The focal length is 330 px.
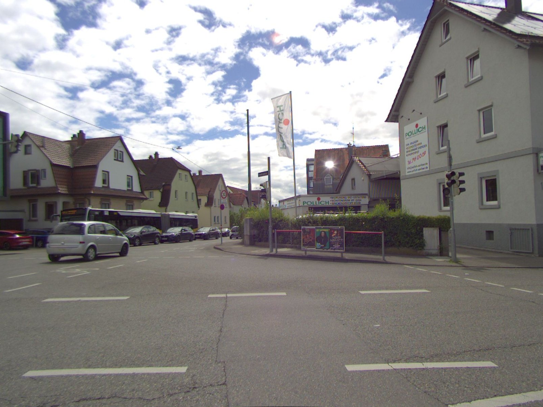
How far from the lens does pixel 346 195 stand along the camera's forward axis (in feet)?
85.8

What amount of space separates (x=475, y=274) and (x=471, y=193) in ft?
30.2

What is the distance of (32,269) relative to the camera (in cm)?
1015

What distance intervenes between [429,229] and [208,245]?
13.0 m

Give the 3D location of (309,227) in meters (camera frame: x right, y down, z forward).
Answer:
(1.57, 0.96, 13.57)

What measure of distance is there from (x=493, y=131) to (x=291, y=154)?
14.0m

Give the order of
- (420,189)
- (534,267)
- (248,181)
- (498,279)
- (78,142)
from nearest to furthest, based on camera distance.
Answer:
1. (498,279)
2. (534,267)
3. (420,189)
4. (248,181)
5. (78,142)

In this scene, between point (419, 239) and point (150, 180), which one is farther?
point (150, 180)

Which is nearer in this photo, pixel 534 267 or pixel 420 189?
pixel 534 267

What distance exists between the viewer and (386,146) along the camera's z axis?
54043 mm

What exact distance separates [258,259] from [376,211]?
541 centimetres

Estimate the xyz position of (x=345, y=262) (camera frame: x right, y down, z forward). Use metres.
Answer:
(2.54, 1.93, 11.29)

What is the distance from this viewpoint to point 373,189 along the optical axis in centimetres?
2647

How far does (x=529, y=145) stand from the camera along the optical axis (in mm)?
13219

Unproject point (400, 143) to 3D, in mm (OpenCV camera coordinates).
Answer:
(8559, -3793, 21847)

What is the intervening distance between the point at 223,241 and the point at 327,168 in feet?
110

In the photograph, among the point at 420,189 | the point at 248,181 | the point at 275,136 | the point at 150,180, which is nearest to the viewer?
the point at 420,189

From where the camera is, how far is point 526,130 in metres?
13.3

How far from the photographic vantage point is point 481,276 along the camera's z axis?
323 inches

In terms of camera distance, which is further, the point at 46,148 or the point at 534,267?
the point at 46,148

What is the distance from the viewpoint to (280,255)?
13774 millimetres

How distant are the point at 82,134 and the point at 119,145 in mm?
4054

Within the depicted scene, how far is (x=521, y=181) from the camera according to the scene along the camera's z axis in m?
13.6
